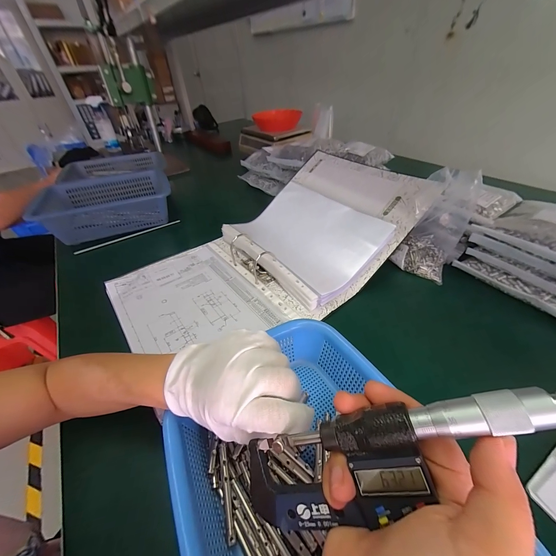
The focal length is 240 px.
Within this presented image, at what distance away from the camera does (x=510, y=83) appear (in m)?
1.212

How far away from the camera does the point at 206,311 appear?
0.411 m

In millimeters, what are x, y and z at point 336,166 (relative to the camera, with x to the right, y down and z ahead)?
(149, -283, 601)

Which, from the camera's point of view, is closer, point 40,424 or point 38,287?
point 40,424

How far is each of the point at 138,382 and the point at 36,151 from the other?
1.975m

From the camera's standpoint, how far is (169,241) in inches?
24.87

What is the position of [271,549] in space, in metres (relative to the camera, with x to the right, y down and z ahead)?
(-0.006, 0.227, 0.198)

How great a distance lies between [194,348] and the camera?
0.226 meters

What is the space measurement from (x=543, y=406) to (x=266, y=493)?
0.158m

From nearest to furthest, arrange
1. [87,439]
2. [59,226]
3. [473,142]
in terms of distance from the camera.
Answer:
[87,439] → [59,226] → [473,142]

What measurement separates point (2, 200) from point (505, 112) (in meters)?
2.189

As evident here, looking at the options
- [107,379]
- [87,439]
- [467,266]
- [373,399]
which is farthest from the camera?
[467,266]

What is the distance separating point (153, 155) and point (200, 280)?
614mm

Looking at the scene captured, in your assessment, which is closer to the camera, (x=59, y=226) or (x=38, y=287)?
(x=59, y=226)

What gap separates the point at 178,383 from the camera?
20.3 centimetres

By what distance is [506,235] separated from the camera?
0.381m

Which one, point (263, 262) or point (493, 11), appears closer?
point (263, 262)

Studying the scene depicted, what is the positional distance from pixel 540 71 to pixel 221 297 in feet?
6.084

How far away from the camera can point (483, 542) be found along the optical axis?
90 mm

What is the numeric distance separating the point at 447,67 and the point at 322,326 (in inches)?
67.69

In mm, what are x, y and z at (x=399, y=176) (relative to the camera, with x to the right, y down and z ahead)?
(260, -219, 508)

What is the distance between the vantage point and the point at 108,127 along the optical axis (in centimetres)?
100.6

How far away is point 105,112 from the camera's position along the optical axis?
94.2 cm
